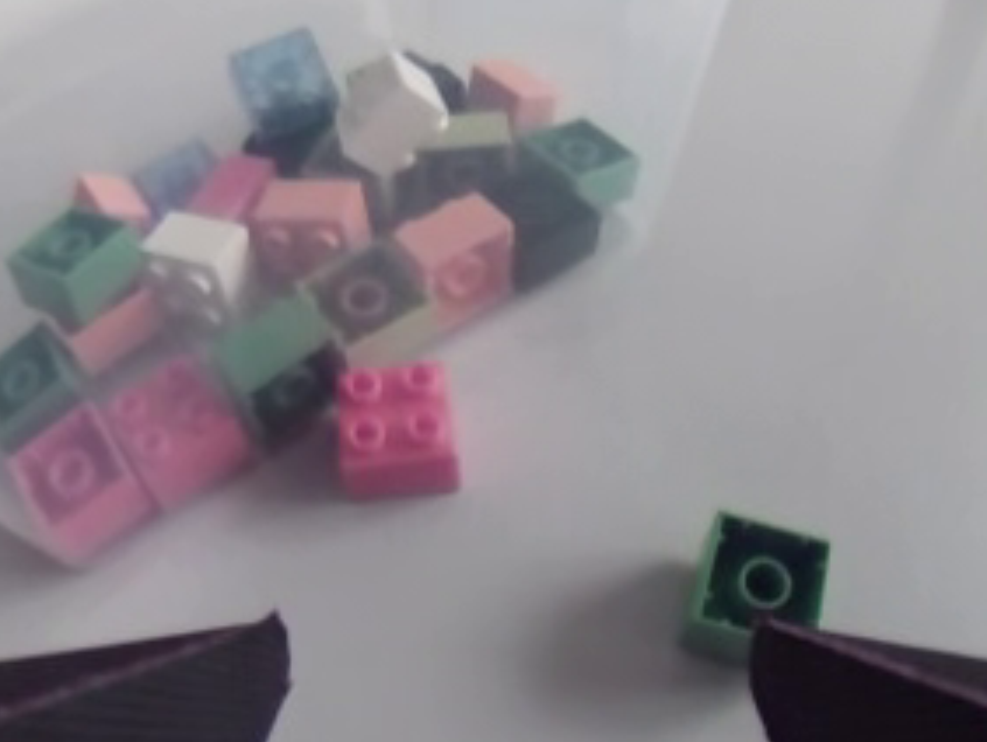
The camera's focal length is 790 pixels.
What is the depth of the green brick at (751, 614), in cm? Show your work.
Real size: about 3.4 cm
Opposite edges: (738, 662), (776, 530)
Size in pixels = sqrt((776 - 738)^2 + (662 - 530)^2) = 137 px
Depth = focal length * real size / size in pixels = 790 * 3.4 / 137 = 19.6 cm
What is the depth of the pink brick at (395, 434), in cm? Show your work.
Real size: about 3.6 cm
Opposite edges: (388, 367), (403, 496)
Size in pixels = sqrt((403 - 388)^2 + (496 - 367)^2) = 130 px
Depth = focal length * real size / size in pixels = 790 * 3.6 / 130 = 21.9 cm
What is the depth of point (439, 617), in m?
0.202
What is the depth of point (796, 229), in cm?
28.5
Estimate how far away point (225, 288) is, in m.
0.172
